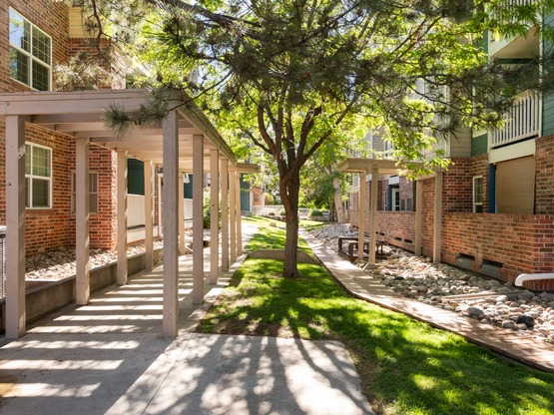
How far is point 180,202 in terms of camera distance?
11.5 m

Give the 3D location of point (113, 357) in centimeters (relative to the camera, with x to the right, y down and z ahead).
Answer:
(-163, 149, 428)

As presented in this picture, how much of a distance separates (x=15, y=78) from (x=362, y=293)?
872cm

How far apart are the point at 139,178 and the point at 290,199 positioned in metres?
9.99

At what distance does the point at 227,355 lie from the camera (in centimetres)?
433

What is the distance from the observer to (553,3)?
18.1ft

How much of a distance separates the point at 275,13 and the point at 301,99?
133 centimetres

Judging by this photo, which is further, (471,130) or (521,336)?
(471,130)

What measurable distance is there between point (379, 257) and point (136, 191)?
10.00m

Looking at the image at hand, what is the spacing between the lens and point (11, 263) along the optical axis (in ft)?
15.7

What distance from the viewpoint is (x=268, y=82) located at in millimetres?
4221

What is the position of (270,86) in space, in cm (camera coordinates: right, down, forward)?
(-7, -122, 431)

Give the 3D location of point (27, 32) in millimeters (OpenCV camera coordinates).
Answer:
(-5702, -4006, 9875)

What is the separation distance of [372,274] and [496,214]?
3125 mm

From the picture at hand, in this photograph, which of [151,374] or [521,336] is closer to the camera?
[151,374]

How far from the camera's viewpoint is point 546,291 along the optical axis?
727 centimetres

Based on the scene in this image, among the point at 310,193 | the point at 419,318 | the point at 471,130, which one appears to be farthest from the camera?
the point at 310,193

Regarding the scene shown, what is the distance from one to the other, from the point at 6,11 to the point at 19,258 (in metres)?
6.84

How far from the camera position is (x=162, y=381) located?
3695 mm

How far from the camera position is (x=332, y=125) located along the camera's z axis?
8.64 meters

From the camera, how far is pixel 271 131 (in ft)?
41.4

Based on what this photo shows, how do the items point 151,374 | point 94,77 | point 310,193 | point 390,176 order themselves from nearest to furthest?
point 151,374, point 94,77, point 390,176, point 310,193

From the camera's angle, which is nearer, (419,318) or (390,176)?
(419,318)
